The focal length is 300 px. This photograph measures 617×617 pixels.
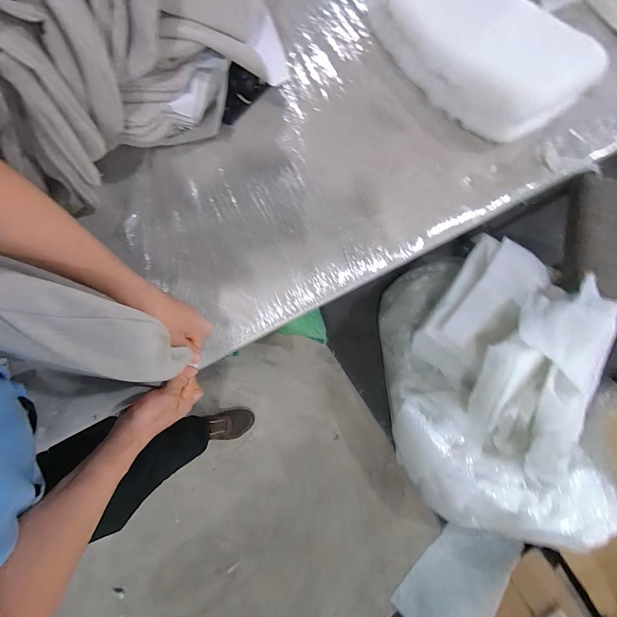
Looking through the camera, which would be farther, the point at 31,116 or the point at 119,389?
the point at 119,389

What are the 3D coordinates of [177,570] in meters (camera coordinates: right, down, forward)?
(-0.472, 0.942, 1.067)

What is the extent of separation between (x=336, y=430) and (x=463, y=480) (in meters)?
0.475

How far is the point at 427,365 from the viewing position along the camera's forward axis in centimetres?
100.6

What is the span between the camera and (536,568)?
106.3 centimetres

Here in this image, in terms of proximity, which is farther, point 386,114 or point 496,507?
point 496,507

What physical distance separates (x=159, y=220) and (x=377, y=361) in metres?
0.995

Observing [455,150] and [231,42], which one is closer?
[231,42]

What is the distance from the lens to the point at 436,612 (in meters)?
1.023

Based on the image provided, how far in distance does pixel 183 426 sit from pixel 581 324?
112.0 centimetres

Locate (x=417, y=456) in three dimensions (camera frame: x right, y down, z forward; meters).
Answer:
(0.364, 0.500, 1.008)

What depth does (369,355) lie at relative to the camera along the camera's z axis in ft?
4.247

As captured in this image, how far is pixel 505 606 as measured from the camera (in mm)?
1047

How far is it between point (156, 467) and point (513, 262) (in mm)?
1179

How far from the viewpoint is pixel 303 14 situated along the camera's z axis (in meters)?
0.713

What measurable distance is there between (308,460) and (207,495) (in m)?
0.399

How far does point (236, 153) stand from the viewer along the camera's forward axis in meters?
0.608

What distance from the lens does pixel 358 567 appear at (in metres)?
1.067

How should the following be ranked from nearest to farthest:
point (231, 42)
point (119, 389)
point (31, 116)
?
point (31, 116) < point (231, 42) < point (119, 389)

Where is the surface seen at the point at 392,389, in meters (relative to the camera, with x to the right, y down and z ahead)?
(0.290, 0.281, 1.039)

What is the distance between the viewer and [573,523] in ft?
2.632

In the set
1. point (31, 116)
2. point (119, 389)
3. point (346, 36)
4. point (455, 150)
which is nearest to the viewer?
point (31, 116)

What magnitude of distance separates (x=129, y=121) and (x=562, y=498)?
1300mm
